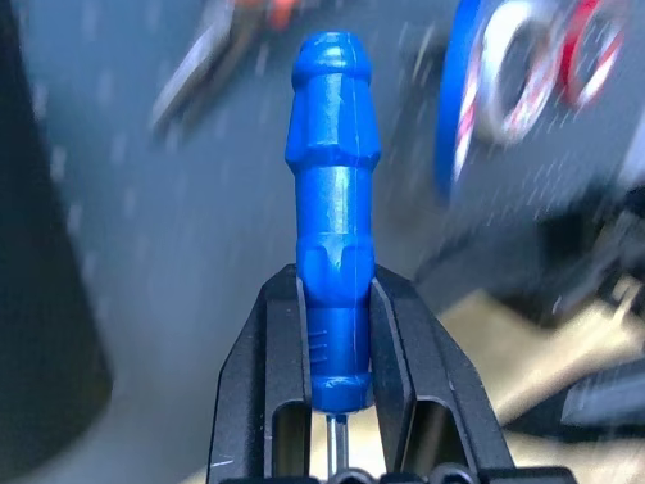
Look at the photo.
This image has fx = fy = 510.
Not the length, the width: how wide is the blue handle? Report lengths in millimeters. Reply in plain English. Something like 17 millimeters.
What's the depth of the blue handle in this frame? Report lengths in millimeters. Reply in plain English. The camera is 115 millimeters from the blue handle.
If you measured the blue handle with a tape, what would you get along its longest side? Report lengths in millimeters. Reply in plain English. Maybe 90 millimeters.
